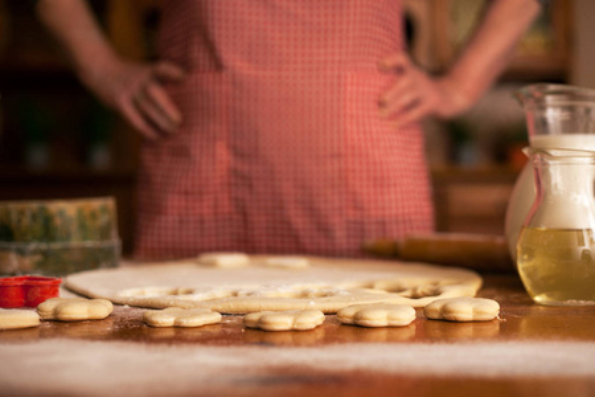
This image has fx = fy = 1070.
more distant: the rolled out dough at 275,283 or the wooden rolling pin at 448,250 ... The wooden rolling pin
the flower shaped cookie dough at 284,319 depth ... 0.80m
straight-line distance the spot at pixel 368,102 to the flower shaped cookie dough at 284,319 ... 0.60m
